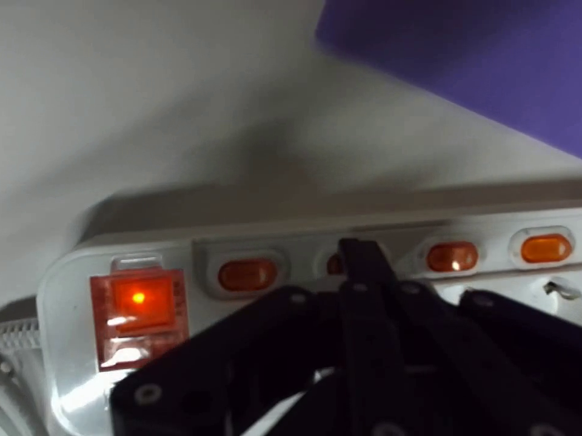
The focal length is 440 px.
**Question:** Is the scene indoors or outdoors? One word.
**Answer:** Indoors

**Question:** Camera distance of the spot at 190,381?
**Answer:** approx. 3.5 inches

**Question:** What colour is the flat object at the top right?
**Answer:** The flat object at the top right is purple.

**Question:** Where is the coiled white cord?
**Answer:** Next to the power strip's left end

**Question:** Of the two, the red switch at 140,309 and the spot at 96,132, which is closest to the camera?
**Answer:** the red switch at 140,309

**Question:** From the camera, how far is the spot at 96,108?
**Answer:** approx. 7.3 inches

